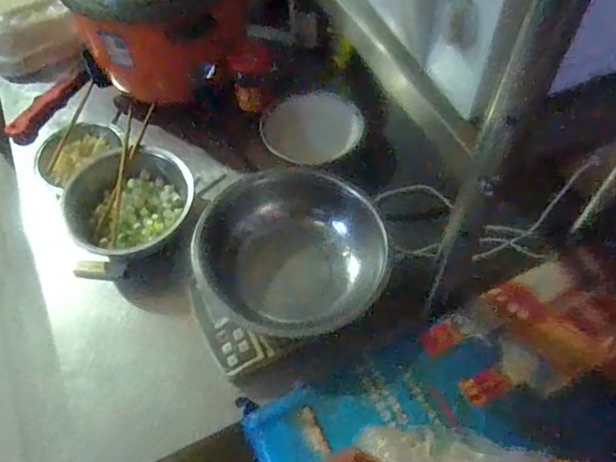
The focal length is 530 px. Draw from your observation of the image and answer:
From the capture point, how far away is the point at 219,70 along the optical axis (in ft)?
2.866

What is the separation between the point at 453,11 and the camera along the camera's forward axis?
1.421 ft

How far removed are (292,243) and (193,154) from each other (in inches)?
10.98

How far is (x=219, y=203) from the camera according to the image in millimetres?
671

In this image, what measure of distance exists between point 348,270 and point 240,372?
0.187 m

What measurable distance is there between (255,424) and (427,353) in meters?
0.213

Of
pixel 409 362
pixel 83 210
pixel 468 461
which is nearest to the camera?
pixel 468 461

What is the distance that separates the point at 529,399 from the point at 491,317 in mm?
100

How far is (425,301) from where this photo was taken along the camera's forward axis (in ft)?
2.136

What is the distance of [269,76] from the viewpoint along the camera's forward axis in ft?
2.903

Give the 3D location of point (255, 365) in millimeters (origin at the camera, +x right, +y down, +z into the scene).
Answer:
(-65, 169, 664)

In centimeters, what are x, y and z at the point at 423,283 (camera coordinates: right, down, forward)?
(14.5, 6.5, 66.3)

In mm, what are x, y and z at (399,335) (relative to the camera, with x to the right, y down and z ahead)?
(110, 125, 634)

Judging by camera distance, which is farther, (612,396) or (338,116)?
(338,116)

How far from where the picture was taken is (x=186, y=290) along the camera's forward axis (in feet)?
2.351

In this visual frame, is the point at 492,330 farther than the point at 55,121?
No

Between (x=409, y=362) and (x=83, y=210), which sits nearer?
(x=409, y=362)

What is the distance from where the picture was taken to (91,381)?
26.73 inches

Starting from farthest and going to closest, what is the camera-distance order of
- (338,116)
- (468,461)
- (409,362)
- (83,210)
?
(338,116), (83,210), (409,362), (468,461)

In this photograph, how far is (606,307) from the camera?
64.5 cm

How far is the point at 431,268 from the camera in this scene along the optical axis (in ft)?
2.199

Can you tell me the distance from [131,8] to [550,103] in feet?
2.062

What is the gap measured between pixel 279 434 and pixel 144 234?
0.353m
